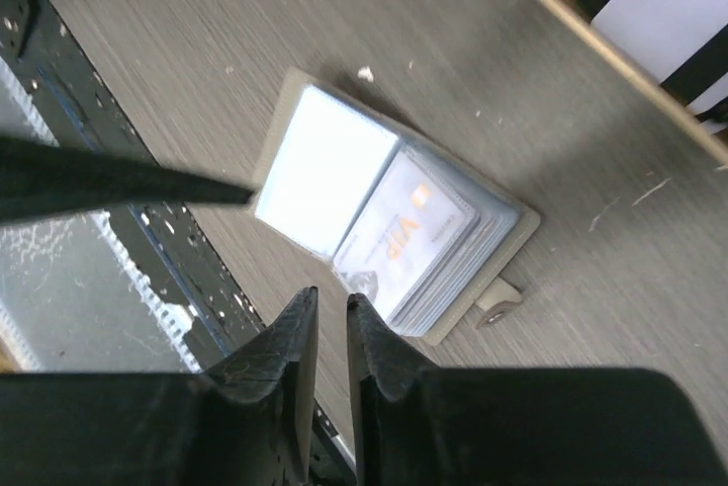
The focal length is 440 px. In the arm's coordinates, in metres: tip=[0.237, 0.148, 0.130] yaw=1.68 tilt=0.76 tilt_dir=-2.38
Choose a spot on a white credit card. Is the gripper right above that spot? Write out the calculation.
White credit card: at (415, 218)
Where the gripper would land: (427, 235)
Gap right in the picture ≈ -0.007 m
Gap up in the picture ≈ 0.009 m
Picture right, in the arm's axes = (cos(yaw), sin(yaw)) = (cos(1.68), sin(1.68)) = (-0.109, 0.994)
Picture up, in the arm's axes = (-sin(yaw), cos(yaw)) = (-0.994, -0.109)
Move = gap right · picture right + gap up · picture up = -0.007 · (-0.109, 0.994) + 0.009 · (-0.994, -0.109) = (-0.008, -0.008) m
Target = tip + move = (0.237, 0.148) + (-0.008, -0.008) = (0.229, 0.140) m
Length of the move = √((-0.008)² + (-0.008)²) = 0.011 m
Lined up (within 0.02 m)? 0.011 < 0.02, so yes
